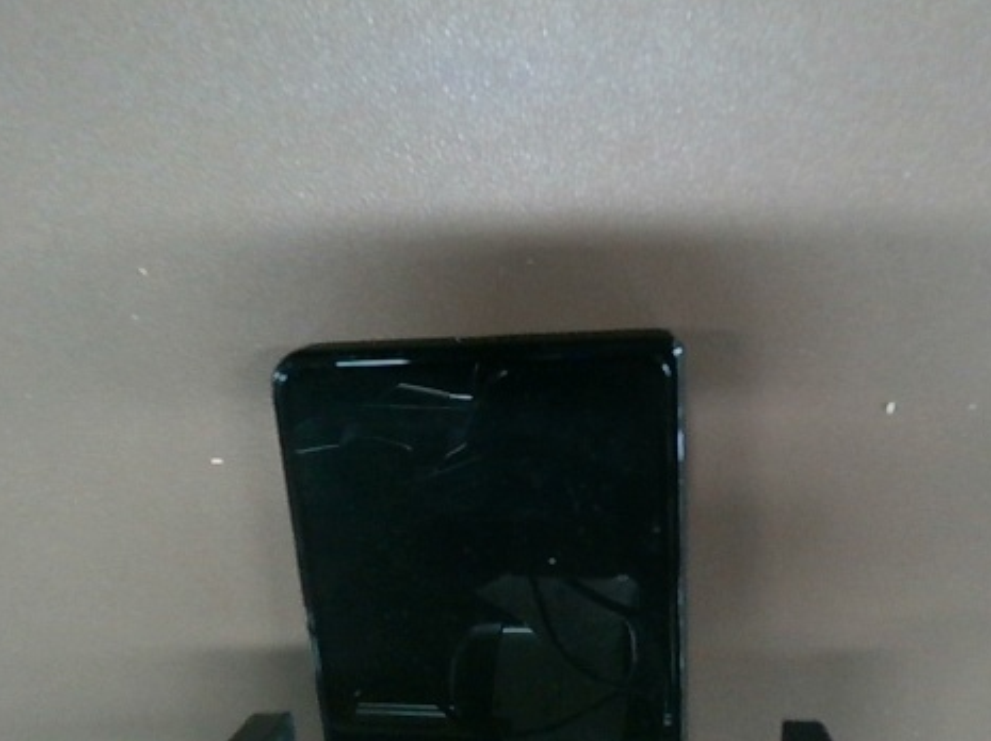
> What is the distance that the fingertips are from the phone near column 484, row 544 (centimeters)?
4.8 centimeters, roughly.
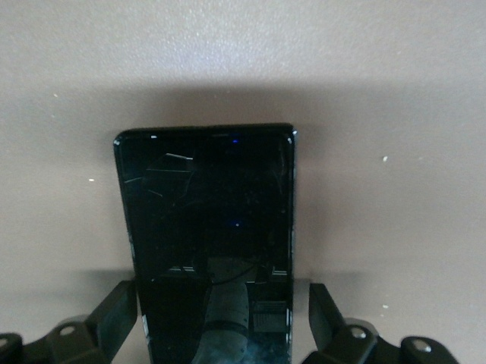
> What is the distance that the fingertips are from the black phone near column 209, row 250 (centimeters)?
5.0 centimeters, roughly.
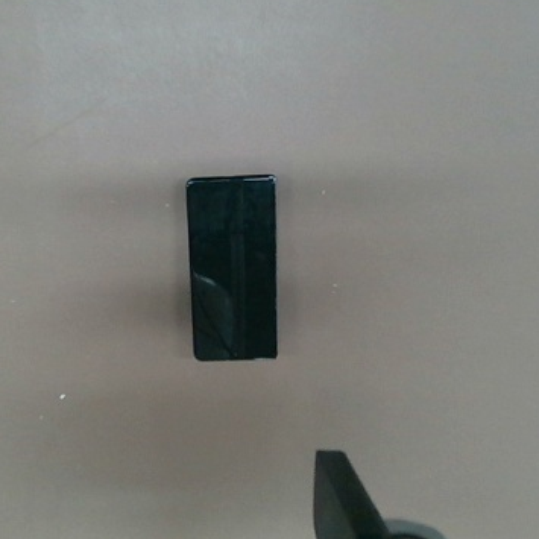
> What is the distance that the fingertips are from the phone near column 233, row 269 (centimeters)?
32.6 centimeters, roughly.
